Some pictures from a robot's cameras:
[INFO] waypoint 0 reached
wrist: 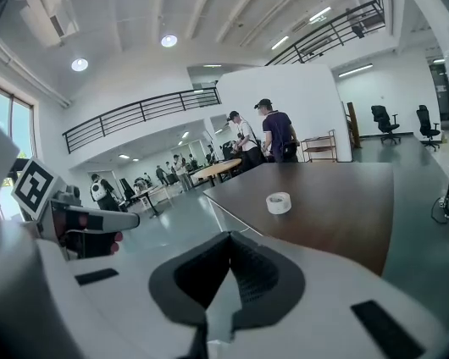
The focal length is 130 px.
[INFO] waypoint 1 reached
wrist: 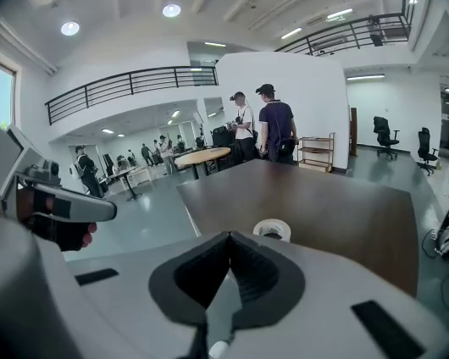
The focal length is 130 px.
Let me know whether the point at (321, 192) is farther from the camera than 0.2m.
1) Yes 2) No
1
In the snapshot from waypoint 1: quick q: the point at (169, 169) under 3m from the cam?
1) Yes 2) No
2
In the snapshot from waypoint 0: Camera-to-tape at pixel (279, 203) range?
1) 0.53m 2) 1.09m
1
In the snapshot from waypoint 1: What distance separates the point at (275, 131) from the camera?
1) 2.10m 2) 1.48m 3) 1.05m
2
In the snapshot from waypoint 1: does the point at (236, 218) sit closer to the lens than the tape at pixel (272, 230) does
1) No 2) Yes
1
